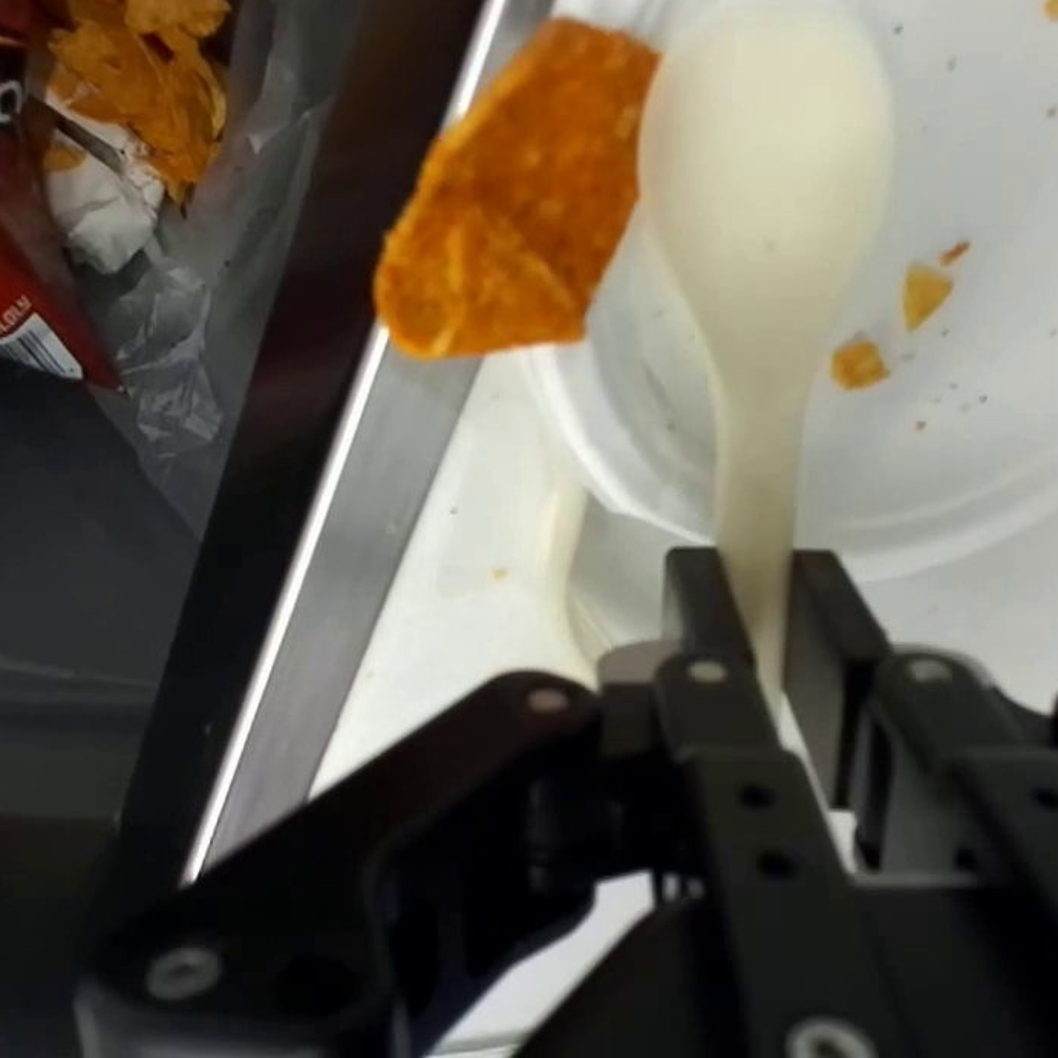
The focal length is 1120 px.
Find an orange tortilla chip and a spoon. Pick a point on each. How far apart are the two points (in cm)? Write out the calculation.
Orange tortilla chip: at (525, 195), depth ≈ 16.5 cm
Spoon: at (763, 133), depth ≈ 16.4 cm
Offset across the image ≈ 3.6 cm
Depth offset = 16.5 - 16.4 = 0.1 cm
Distance = √(offset across the image² + depth offset²) = √(3.6² + 0.1²) = 3.6 cm
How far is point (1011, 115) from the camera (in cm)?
18.5
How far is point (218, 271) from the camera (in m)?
0.434
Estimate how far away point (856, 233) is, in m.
0.167
